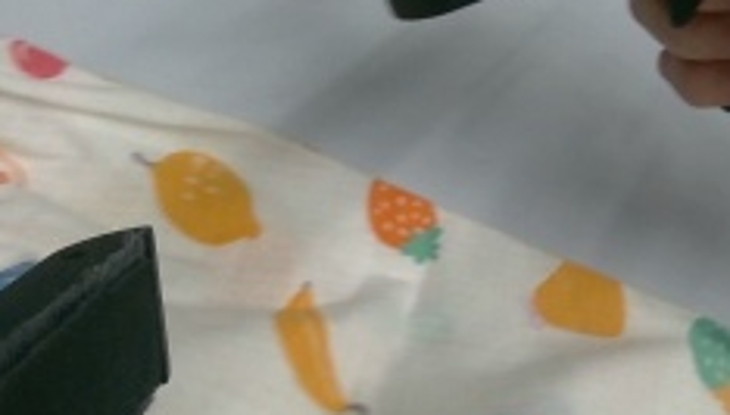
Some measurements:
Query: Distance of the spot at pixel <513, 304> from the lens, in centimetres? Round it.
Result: 21
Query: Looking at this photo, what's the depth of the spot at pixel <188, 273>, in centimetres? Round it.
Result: 19
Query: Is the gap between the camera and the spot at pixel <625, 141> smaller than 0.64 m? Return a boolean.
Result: True
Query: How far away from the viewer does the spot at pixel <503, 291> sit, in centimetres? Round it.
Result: 21
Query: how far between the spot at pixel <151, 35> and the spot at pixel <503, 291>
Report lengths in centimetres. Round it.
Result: 15
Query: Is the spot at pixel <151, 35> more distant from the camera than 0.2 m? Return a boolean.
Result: True
